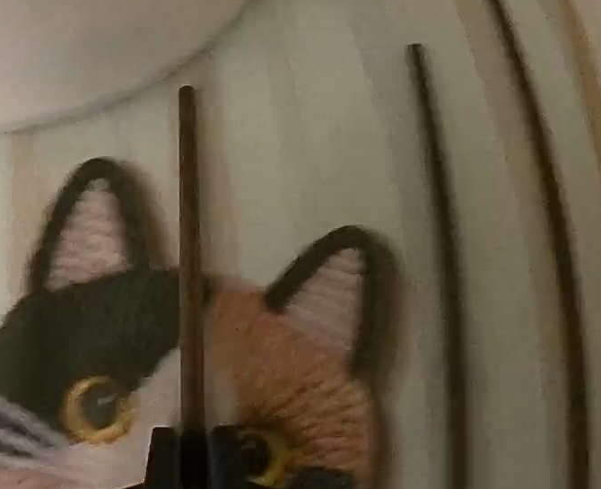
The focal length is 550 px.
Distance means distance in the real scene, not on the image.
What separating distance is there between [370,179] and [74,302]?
0.284 feet

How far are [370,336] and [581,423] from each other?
0.252 ft

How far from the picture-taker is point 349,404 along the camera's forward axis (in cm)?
13.5

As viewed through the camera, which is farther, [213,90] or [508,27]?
[508,27]

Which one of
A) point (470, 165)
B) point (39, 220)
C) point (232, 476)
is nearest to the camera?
point (232, 476)

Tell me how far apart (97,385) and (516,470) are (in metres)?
0.119

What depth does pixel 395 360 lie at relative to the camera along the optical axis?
0.141 meters

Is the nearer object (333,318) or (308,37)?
(333,318)

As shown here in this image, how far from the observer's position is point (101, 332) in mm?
127

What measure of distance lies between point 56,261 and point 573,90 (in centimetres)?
18.0

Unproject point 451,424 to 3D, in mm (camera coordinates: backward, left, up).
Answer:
(-140, -43, -47)

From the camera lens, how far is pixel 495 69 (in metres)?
0.171

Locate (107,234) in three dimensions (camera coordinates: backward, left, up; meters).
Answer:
(-0.135, 0.050, 0.003)

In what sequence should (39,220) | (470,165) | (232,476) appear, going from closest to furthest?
(232,476), (39,220), (470,165)

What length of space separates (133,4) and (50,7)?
19mm

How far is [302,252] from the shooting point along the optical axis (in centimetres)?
14.3

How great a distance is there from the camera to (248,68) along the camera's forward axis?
15.4 cm

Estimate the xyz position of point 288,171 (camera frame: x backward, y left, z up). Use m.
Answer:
(-0.148, 0.003, 0.020)

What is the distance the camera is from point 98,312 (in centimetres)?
12.9

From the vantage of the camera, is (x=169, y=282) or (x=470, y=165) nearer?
(x=169, y=282)

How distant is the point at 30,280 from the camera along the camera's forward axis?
129 mm

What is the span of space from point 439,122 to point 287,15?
5.6cm

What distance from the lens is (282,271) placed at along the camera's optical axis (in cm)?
14.1
